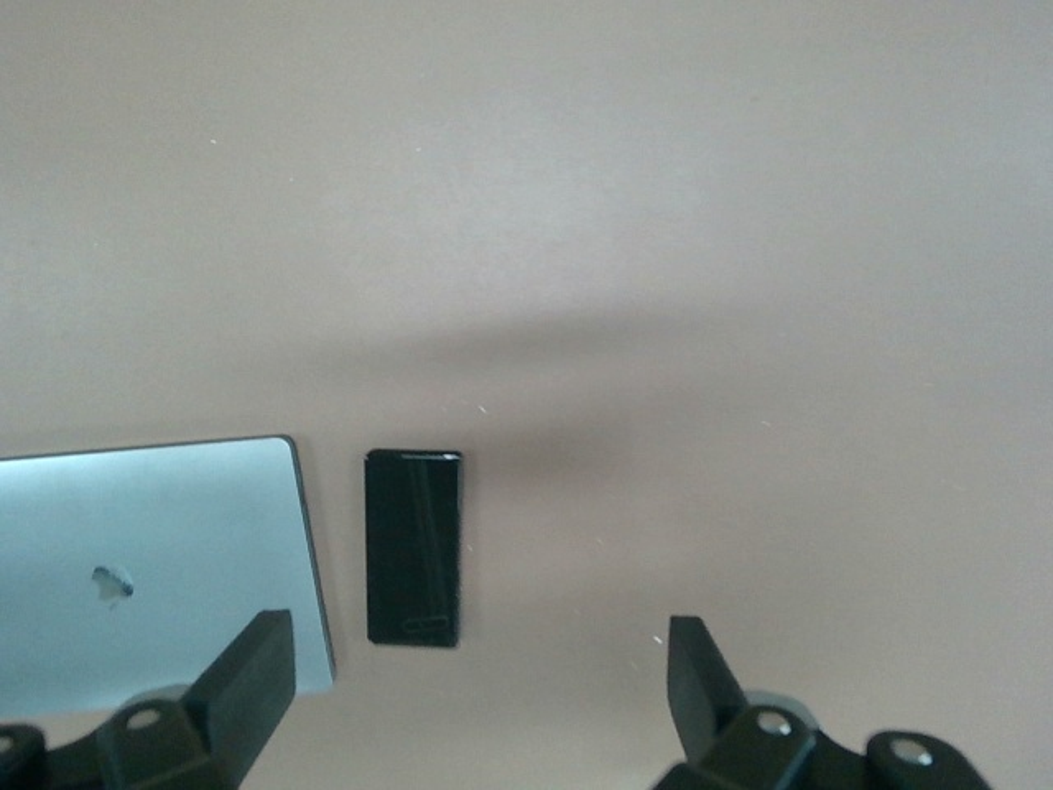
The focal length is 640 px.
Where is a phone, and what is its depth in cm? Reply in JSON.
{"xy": [412, 547], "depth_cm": 48.8}
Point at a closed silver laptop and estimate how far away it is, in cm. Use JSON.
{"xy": [157, 560], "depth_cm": 49.2}
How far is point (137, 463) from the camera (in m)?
0.48
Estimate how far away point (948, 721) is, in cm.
52.5
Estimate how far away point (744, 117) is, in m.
0.43
